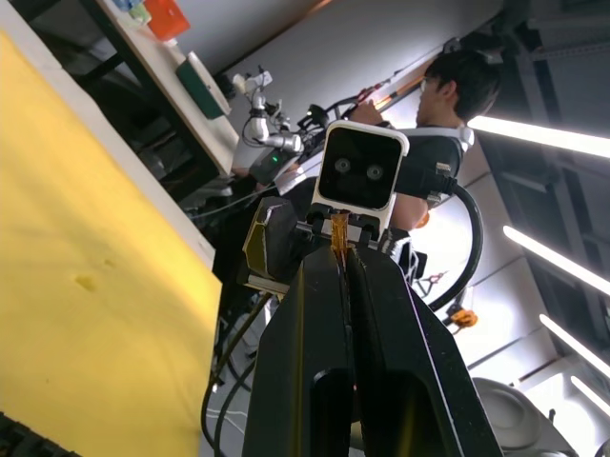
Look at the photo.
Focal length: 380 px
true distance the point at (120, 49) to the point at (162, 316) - 92.7cm
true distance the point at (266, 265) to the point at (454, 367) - 10.5cm
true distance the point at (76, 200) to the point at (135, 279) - 9.5cm
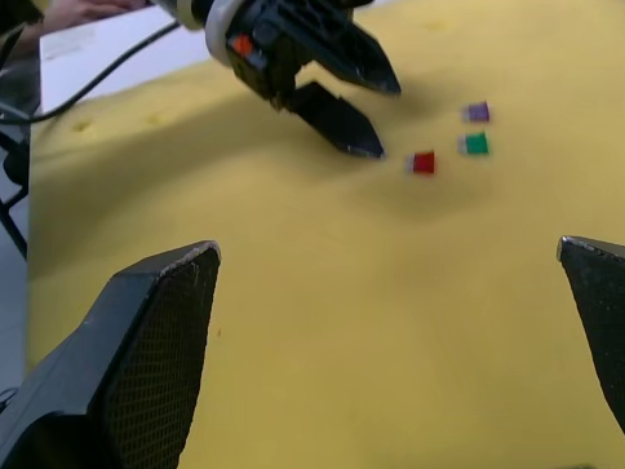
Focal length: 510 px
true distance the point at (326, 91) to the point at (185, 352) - 28.2cm
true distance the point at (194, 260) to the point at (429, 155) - 24.5cm
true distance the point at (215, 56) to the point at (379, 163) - 11.8cm
